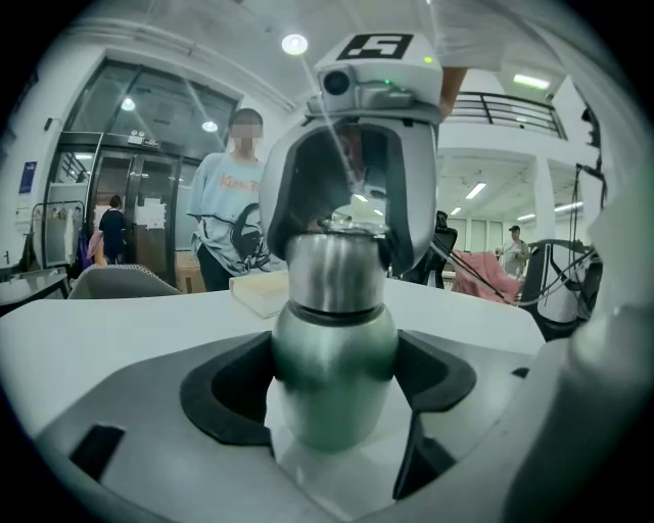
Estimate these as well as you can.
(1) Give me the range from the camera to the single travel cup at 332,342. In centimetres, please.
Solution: 6.2 centimetres
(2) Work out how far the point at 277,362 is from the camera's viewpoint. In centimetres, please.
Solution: 7.5 centimetres
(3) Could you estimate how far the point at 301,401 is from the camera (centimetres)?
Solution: 6.6 centimetres
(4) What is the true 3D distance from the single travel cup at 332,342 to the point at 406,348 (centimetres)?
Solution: 4.7 centimetres
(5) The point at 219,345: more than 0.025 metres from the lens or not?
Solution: yes
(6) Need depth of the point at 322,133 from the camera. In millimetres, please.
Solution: 86 millimetres
